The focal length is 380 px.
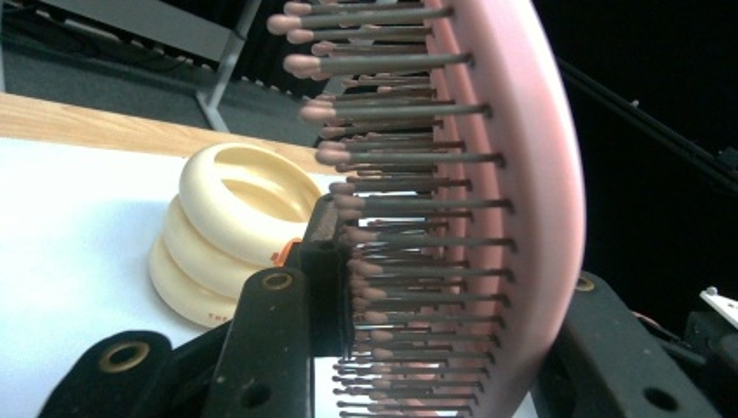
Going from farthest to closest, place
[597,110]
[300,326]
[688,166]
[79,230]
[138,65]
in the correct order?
1. [138,65]
2. [597,110]
3. [688,166]
4. [79,230]
5. [300,326]

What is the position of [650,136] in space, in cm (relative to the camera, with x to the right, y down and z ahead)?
(71.7, -18.6, 95.7)

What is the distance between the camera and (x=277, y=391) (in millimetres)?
50

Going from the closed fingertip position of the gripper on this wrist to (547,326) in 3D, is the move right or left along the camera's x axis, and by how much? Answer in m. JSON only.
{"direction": "right", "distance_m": 0.020}

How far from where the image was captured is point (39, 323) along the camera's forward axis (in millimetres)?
201

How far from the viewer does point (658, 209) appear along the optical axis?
3.112ft

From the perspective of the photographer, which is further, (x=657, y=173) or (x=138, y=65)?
(x=138, y=65)

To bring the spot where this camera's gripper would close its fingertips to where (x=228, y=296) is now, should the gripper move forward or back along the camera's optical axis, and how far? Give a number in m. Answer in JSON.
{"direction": "forward", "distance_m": 0.124}

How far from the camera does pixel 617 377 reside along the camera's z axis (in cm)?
5.2

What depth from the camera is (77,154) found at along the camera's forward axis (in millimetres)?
308

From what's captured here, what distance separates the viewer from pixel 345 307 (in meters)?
0.087

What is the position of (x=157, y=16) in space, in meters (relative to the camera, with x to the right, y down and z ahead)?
(-0.809, -0.738, 1.434)

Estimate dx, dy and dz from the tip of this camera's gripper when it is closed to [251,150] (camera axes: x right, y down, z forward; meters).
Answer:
(-0.092, -0.049, 0.152)

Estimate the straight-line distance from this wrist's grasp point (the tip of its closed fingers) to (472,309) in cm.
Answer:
4.7

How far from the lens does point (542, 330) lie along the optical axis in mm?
64

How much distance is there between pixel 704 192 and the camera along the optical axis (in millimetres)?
889

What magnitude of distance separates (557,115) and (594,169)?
116.1 cm

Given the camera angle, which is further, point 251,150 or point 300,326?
point 251,150

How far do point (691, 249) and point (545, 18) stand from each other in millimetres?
774

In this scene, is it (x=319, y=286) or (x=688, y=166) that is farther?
(x=688, y=166)

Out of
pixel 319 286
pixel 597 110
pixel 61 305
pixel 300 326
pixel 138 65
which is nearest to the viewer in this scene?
pixel 300 326

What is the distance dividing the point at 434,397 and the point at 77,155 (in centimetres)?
34.7

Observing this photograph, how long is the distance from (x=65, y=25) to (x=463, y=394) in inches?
87.21

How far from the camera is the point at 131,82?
159.2 centimetres

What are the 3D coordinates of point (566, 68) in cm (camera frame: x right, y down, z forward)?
(57.3, -40.8, 108.9)

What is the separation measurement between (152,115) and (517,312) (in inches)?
68.22
